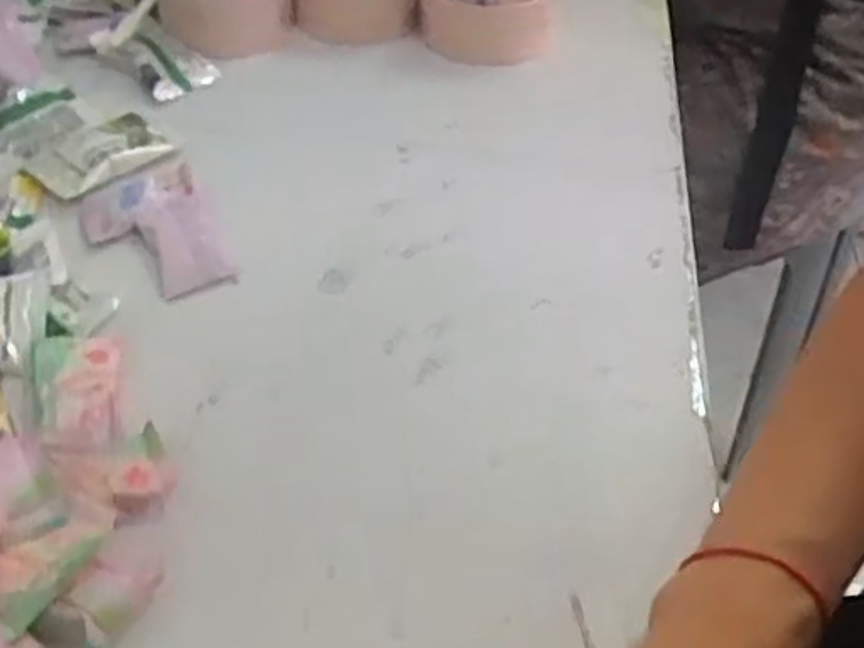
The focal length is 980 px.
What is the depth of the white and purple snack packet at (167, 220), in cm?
48.3
